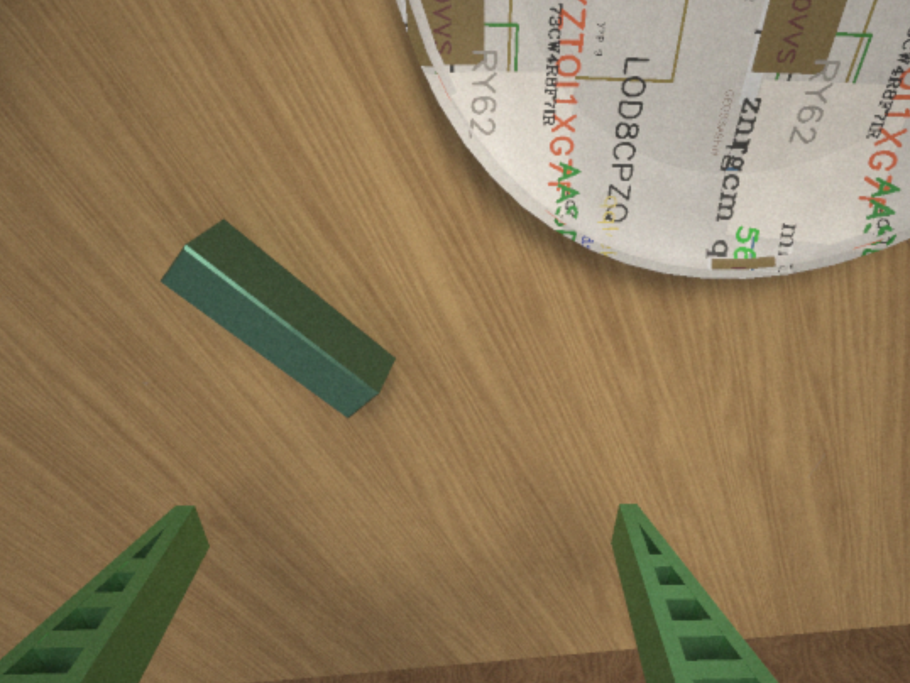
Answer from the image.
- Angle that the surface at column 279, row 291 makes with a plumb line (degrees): 0
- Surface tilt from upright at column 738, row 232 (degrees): 69
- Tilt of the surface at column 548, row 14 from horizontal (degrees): 0
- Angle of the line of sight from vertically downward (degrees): 36
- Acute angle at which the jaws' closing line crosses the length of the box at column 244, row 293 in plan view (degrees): 43
